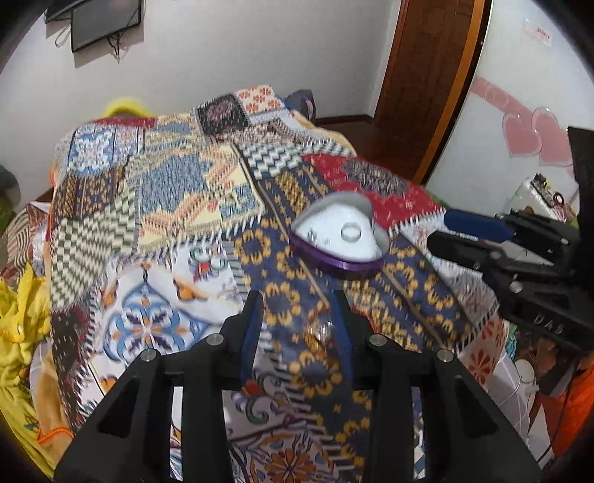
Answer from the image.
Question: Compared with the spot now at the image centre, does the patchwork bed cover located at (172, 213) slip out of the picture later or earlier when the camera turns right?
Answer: Earlier.

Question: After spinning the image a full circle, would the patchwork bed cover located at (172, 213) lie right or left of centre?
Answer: Left.

